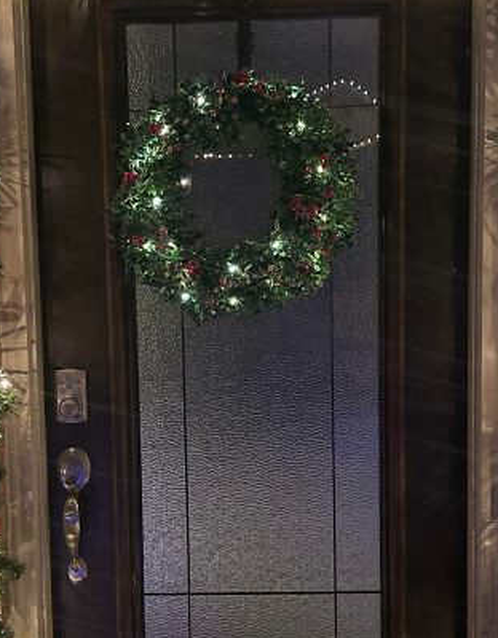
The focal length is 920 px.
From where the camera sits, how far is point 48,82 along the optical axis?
2.40 m

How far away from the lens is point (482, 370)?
238cm

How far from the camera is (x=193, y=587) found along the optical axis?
2.57m

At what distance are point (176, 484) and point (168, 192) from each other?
2.69 feet

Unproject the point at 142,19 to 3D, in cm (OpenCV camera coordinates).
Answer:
(-28, -78, 240)

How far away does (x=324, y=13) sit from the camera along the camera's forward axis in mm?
2381

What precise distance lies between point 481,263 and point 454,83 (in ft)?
1.55

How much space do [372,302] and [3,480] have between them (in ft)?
3.59

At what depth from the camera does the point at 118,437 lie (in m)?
2.51

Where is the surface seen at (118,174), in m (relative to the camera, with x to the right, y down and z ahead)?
(-0.34, -0.38, 2.43)

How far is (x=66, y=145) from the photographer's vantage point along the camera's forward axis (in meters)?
2.42

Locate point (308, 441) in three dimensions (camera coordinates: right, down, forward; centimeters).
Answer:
(16, 34, 252)

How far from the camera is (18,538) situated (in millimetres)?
2457

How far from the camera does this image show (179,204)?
2267mm

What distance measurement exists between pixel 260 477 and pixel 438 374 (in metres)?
0.56

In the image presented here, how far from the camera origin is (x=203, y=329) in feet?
8.17

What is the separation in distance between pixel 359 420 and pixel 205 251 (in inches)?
26.0

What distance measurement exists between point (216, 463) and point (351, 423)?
390 millimetres
